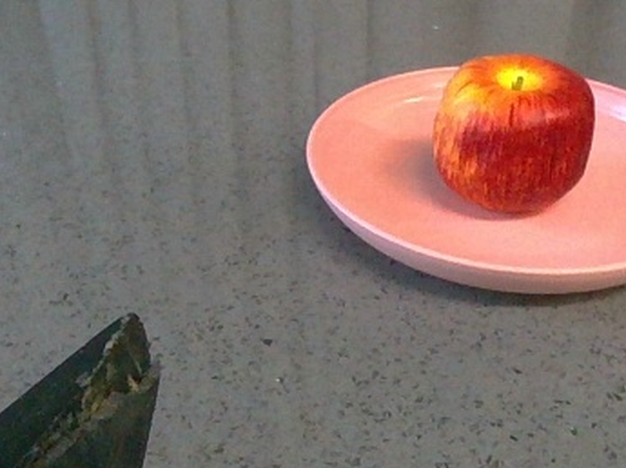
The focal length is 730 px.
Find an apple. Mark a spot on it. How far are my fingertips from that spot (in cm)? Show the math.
Where the fingertips would meet: at (436, 324), depth ≈ 10.2 cm
Apple: at (516, 111), depth ≈ 29.5 cm
Forward = object depth - fingertip depth = 29.5 - 10.2 = 19.3 cm
Right of the fingertips ≈ 4.9 cm
Down from the fingertips ≈ -4.6 cm
Straight-line distance = sqrt(forward^2 + right^2 + down^2) = sqrt(19.3^2 + 4.9^2 + (-4.6)^2) = 20.4 cm
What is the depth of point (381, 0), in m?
0.655
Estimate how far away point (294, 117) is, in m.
0.439
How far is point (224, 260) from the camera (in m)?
0.311
